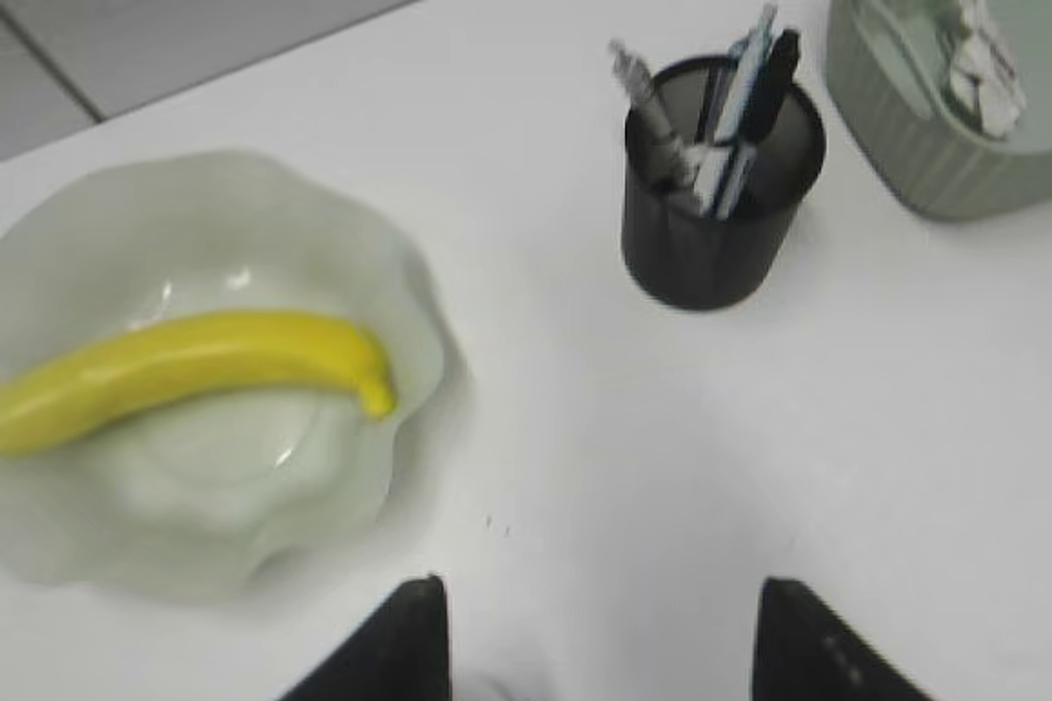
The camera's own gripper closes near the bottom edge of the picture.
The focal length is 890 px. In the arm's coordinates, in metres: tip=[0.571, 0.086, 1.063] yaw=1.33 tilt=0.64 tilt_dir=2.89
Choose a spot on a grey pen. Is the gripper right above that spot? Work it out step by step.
Grey pen: pixel (631, 71)
Going straight down, the gripper lands at: (584, 659)
Offset right in the picture ≈ 0.016 m
Offset up in the picture ≈ 0.216 m
Picture right, in the arm's axes = (cos(yaw), sin(yaw)) = (cos(1.33), sin(1.33)) = (0.238, 0.971)
Picture up, in the arm's axes = (-sin(yaw), cos(yaw)) = (-0.971, 0.238)
Move = offset right × picture right + offset up × picture up = 0.016 × (0.238, 0.971) + 0.216 × (-0.971, 0.238) = (-0.206, 0.067) m
Target = tip + move = (0.571, 0.086) + (-0.206, 0.067) = (0.365, 0.153) m
Length of the move = √((-0.206)² + 0.067²) = 0.217 m
Lined up (within 0.02 m)? 0.217 ≥ 0.02, so no
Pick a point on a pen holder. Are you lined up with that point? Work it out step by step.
Pen holder: pixel (696, 262)
Going straight down, the gripper lands at: (584, 659)
Offset right in the picture ≈ 0.048 m
Offset up in the picture ≈ 0.167 m
Picture right, in the arm's axes = (cos(yaw), sin(yaw)) = (cos(1.33), sin(1.33)) = (0.238, 0.971)
Picture up, in the arm's axes = (-sin(yaw), cos(yaw)) = (-0.971, 0.238)
Move = offset right × picture right + offset up × picture up = 0.048 × (0.238, 0.971) + 0.167 × (-0.971, 0.238) = (-0.151, 0.086) m
Target = tip + move = (0.571, 0.086) + (-0.151, 0.086) = (0.420, 0.172) m
Length of the move = √((-0.151)² + 0.086²) = 0.174 m
Lined up (within 0.02 m)? 0.174 ≥ 0.02, so no
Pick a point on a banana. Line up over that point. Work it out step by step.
Banana: pixel (171, 362)
Going straight down, the gripper lands at: (584, 659)
Offset right in the picture ≈ -0.184 m
Offset up in the picture ≈ 0.127 m
Picture right, in the arm's axes = (cos(yaw), sin(yaw)) = (cos(1.33), sin(1.33)) = (0.238, 0.971)
Picture up, in the arm's axes = (-sin(yaw), cos(yaw)) = (-0.971, 0.238)
Move = offset right × picture right + offset up × picture up = -0.184 × (0.238, 0.971) + 0.127 × (-0.971, 0.238) = (-0.167, -0.148) m
Target = tip + move = (0.571, 0.086) + (-0.167, -0.148) = (0.404, -0.062) m
Length of the move = √((-0.167)² + (-0.148)²) = 0.223 m
Lined up before the move (within 0.02 m)? 0.223 ≥ 0.02, so no
